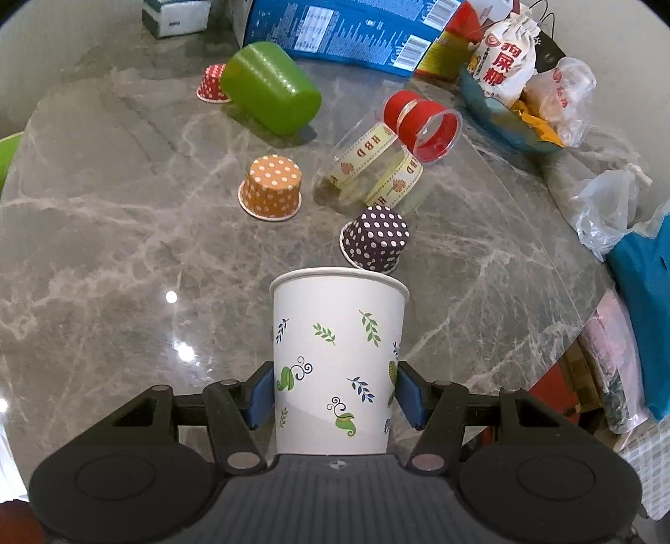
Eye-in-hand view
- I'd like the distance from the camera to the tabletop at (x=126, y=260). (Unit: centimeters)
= 17.1
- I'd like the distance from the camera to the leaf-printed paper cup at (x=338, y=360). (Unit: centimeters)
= 11.8
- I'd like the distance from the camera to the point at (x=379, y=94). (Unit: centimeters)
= 37.8
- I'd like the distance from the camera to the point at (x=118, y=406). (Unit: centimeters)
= 13.6
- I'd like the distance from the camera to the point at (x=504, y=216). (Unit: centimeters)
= 34.4
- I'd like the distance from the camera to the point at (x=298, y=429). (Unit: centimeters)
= 11.9
